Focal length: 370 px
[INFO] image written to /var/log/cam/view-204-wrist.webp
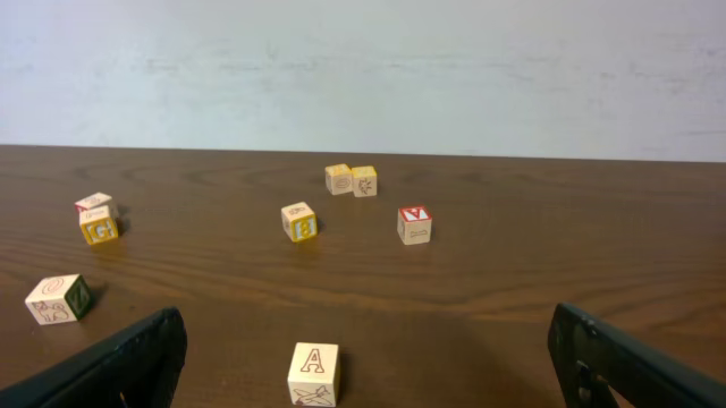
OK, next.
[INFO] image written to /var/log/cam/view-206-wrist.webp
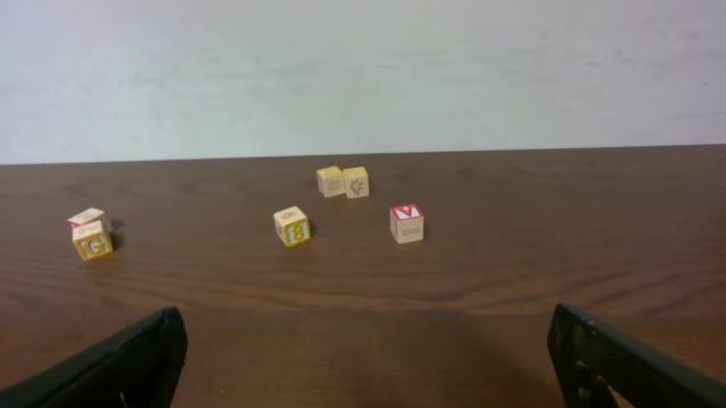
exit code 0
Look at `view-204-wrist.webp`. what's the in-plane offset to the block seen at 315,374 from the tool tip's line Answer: 1.2 in to the left, 5.0 in down
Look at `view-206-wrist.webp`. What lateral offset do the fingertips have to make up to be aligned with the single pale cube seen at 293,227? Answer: 2.9 in to the left
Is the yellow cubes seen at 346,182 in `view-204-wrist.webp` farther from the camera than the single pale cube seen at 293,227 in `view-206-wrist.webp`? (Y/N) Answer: Y
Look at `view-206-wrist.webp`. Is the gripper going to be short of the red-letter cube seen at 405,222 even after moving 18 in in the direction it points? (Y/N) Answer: N
